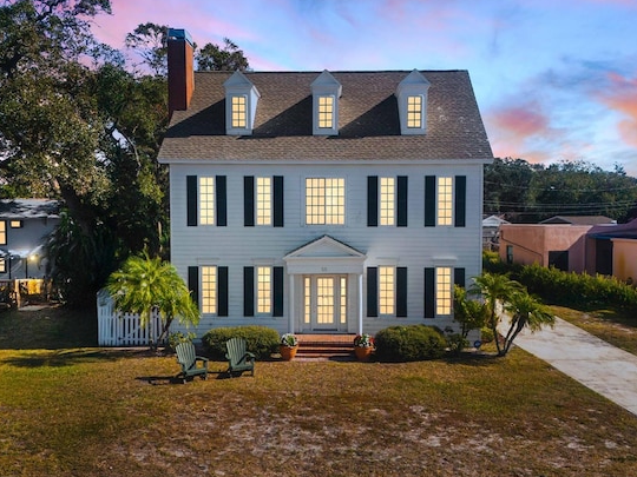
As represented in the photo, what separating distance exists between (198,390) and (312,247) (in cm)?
692

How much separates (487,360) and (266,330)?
7.72m

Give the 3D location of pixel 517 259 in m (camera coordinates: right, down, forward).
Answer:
(15.57, 1.66, 36.26)

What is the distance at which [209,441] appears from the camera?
9.66 metres

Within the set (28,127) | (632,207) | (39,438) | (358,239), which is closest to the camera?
(39,438)

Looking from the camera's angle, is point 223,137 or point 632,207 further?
point 632,207

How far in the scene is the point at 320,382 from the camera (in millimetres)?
13658

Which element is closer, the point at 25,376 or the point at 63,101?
the point at 25,376

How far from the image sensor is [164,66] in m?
28.0

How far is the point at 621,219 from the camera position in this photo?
64.1 metres

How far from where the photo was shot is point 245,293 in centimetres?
1822

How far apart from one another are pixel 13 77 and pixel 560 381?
1082 inches

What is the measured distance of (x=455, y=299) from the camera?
1681 centimetres

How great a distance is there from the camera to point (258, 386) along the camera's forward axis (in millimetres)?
13251

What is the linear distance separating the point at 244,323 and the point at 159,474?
996 centimetres

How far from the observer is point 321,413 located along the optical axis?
11.2 metres

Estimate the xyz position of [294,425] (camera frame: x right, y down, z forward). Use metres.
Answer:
(-0.54, 4.23, 10.47)

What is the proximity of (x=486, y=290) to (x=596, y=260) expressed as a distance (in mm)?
20711

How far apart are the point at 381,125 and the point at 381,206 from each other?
3.76 m

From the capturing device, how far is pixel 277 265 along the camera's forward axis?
1822 centimetres

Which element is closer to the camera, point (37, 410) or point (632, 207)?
point (37, 410)

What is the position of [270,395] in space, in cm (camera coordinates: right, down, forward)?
(-129, 423, 1253)

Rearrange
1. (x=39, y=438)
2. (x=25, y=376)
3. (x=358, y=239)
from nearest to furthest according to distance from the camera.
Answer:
1. (x=39, y=438)
2. (x=25, y=376)
3. (x=358, y=239)
